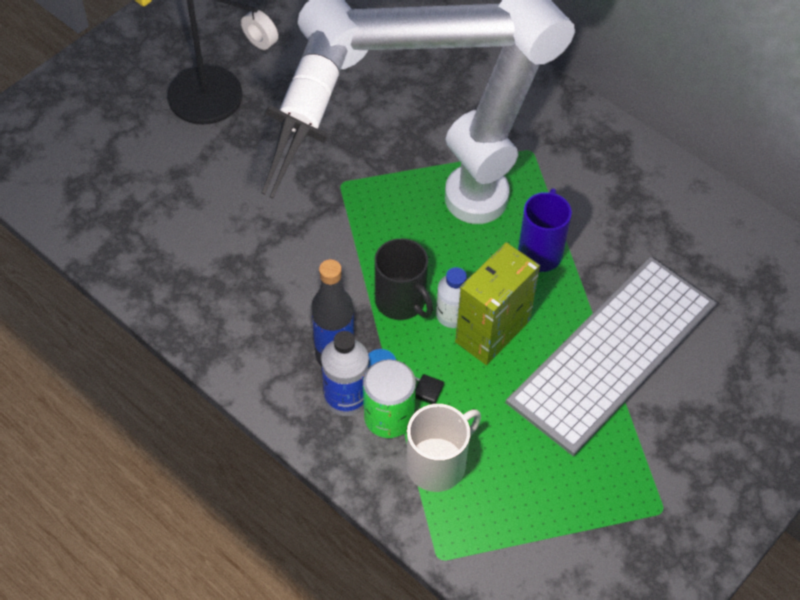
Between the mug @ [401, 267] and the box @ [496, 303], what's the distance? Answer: 0.23 m.
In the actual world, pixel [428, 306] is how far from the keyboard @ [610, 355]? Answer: 0.29 m.
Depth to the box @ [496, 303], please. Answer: 1.91 m.
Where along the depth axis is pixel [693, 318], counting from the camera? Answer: 2.07 m.
